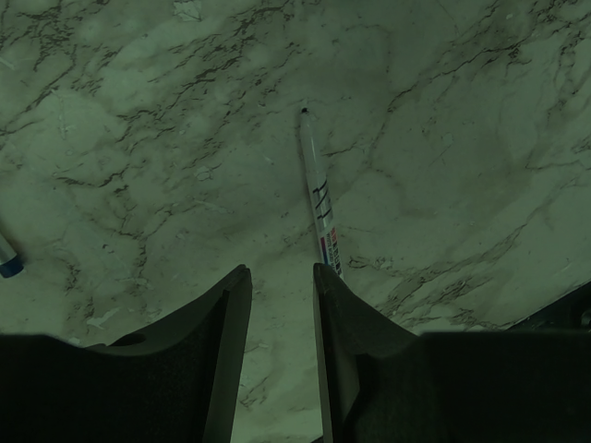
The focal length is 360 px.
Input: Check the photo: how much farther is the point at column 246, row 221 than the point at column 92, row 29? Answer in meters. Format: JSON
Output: {"estimate_m": 0.047}
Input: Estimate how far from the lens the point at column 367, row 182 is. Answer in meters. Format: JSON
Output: {"estimate_m": 0.195}
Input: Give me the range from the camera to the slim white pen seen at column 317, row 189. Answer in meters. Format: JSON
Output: {"estimate_m": 0.181}
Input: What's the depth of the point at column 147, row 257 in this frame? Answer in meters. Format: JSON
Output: {"estimate_m": 0.184}
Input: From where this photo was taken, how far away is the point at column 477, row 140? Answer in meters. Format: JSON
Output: {"estimate_m": 0.199}
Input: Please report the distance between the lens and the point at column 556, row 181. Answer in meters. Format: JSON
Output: {"estimate_m": 0.223}
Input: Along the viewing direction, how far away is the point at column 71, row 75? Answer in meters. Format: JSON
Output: {"estimate_m": 0.146}
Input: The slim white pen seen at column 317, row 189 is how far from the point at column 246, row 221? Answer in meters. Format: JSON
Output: {"estimate_m": 0.040}
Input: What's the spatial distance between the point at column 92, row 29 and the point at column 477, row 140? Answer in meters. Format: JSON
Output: {"estimate_m": 0.192}
